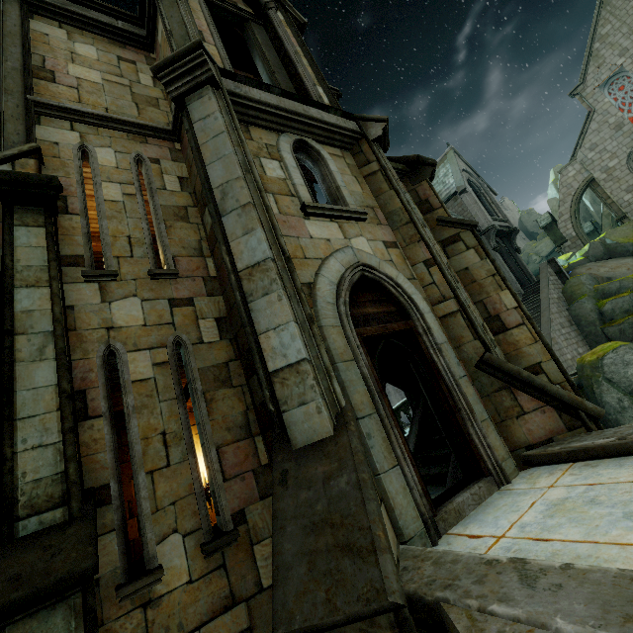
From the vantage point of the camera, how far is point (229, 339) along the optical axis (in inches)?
226

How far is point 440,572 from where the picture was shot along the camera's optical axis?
8.66 ft

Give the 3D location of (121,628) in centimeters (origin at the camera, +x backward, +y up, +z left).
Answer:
(-349, -345, 216)

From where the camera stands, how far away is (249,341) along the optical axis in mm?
3953

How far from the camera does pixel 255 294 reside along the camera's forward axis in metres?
3.92

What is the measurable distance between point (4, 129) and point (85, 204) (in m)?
1.64

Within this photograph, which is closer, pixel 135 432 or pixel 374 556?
pixel 374 556

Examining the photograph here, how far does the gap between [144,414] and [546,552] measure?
4.88 metres

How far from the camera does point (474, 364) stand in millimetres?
5605

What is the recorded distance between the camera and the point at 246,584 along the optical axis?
4.20 meters

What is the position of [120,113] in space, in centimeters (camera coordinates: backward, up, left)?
(-710, 456, 440)

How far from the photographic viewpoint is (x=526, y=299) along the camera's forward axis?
915 inches

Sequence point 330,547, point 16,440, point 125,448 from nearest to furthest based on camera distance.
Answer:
point 330,547 < point 16,440 < point 125,448

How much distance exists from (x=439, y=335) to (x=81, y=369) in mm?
5640

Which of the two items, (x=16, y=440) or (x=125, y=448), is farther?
(x=125, y=448)

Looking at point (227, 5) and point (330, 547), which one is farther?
point (227, 5)

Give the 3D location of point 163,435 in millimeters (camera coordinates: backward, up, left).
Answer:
(-4551, -1714, 2197)

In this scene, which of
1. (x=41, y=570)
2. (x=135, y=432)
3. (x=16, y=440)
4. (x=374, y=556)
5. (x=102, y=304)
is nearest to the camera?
(x=374, y=556)

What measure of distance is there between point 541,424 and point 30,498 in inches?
270

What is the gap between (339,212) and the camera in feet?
19.3

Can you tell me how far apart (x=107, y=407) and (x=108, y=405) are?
48 millimetres

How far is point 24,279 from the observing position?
4.20m

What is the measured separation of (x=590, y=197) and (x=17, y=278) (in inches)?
2218
